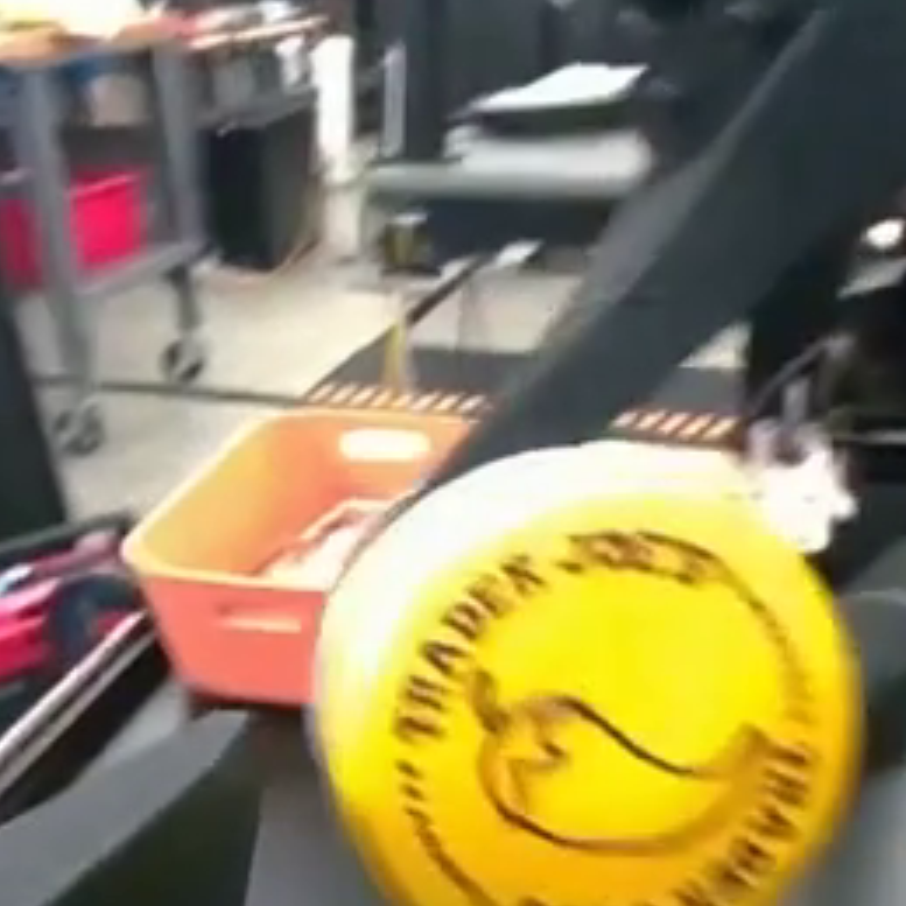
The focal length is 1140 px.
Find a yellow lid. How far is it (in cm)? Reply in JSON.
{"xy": [585, 708], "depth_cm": 9.5}
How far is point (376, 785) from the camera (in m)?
0.093
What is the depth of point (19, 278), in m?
2.841
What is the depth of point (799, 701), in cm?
9.8
